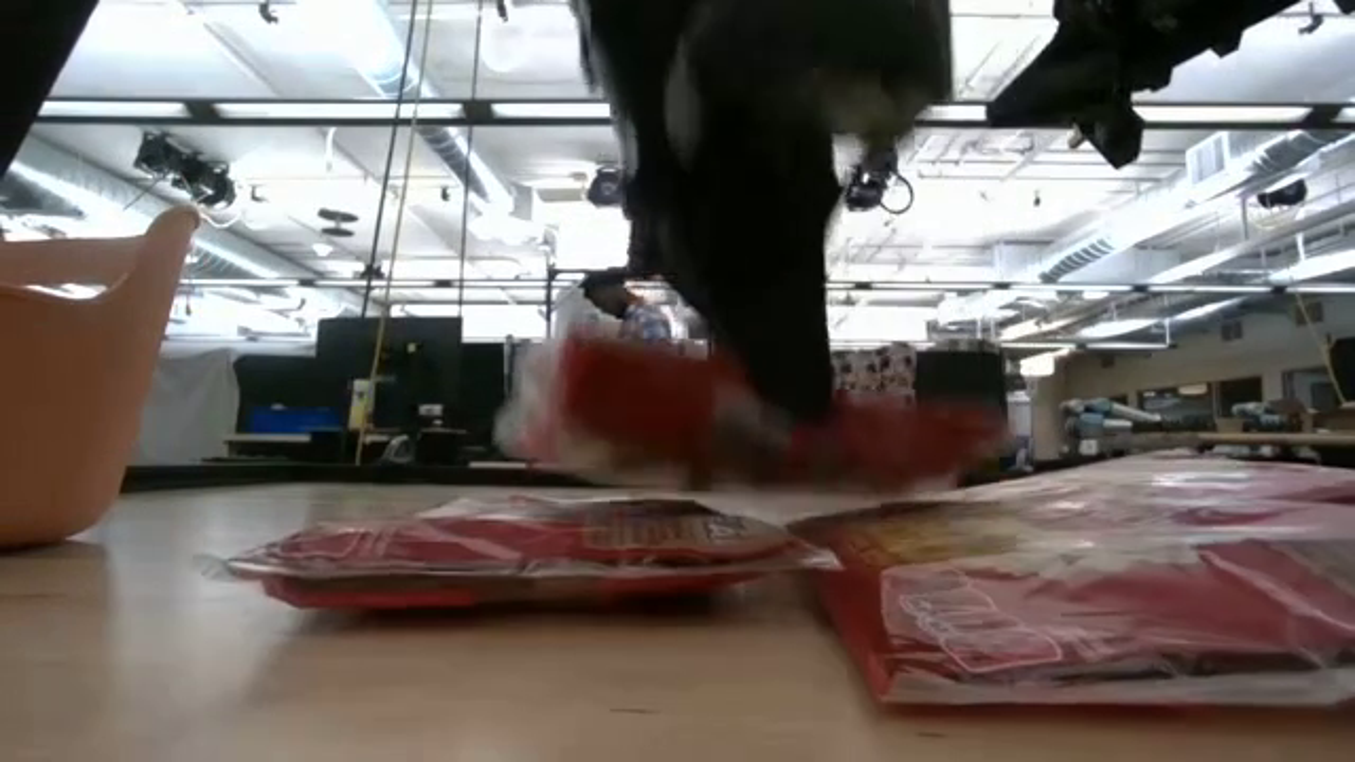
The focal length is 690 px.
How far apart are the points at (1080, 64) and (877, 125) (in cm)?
27.3
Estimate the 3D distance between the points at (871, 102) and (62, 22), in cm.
40.5
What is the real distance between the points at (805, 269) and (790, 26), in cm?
8.6
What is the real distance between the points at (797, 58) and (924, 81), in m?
0.102
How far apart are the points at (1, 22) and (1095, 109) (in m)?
0.613
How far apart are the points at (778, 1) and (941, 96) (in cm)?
11.4
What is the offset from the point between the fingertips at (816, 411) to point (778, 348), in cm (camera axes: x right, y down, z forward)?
-1.4, -2.0, -1.3
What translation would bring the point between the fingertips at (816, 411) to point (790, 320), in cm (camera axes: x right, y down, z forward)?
-1.0, -2.8, -1.4
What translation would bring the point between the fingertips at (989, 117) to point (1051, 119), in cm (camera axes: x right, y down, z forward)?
3.8, 0.4, -0.8
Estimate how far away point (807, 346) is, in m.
0.215
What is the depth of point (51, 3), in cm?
34.3
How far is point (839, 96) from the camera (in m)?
0.230
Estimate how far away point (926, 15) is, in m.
0.137
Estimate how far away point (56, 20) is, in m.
0.348
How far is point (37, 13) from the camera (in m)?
0.341
